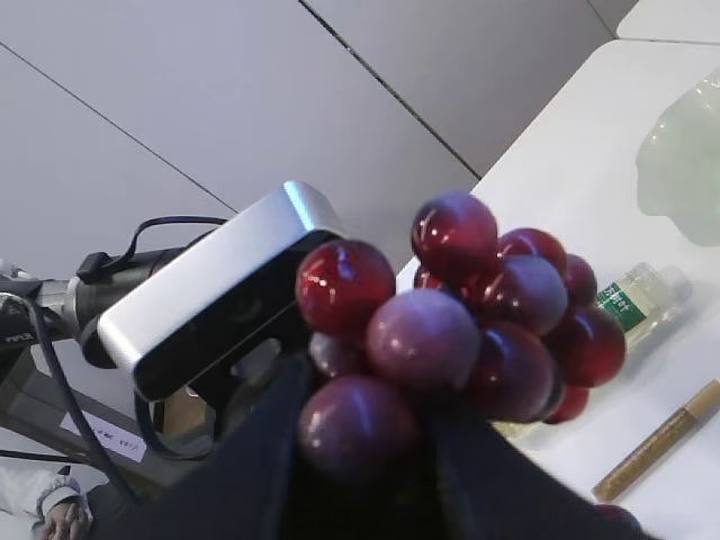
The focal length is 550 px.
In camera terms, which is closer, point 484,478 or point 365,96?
point 484,478

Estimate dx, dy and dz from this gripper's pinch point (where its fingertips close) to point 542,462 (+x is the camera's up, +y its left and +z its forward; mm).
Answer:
(-169, -165, 382)

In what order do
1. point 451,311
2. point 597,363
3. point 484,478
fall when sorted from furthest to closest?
point 597,363
point 451,311
point 484,478

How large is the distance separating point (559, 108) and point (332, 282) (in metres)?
0.783

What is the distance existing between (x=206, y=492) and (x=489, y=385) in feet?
0.179

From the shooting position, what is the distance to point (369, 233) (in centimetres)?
134.1

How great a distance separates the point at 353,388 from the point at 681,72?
72.2 cm

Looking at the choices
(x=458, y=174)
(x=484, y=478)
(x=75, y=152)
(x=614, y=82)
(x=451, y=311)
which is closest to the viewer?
(x=484, y=478)

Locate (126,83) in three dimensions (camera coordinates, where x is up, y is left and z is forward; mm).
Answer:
(319, 455, 1075)

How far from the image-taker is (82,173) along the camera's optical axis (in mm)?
1134

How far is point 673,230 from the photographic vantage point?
1.777ft

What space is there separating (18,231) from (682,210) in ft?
3.931

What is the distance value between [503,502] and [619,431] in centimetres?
46.5

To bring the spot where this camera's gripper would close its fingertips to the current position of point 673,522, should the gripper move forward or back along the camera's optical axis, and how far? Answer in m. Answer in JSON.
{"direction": "forward", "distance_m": 0.278}

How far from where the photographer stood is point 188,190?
3.922 feet

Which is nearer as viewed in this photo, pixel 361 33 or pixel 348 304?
pixel 348 304

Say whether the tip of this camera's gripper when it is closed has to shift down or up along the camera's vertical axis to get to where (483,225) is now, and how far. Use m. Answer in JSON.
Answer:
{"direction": "up", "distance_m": 0.030}

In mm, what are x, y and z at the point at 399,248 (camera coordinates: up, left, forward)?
(1, -94, 1373)

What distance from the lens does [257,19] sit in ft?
3.514

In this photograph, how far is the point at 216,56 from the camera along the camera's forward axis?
1086 millimetres

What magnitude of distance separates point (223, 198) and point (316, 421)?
1186 millimetres

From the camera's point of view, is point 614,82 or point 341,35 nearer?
point 614,82

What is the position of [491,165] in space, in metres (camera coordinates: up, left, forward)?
(0.198, -0.309, 1.326)

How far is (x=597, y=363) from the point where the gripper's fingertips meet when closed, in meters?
0.054

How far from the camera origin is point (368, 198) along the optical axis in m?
1.299

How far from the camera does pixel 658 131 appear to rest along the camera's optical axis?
575 millimetres

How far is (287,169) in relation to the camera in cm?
122.6
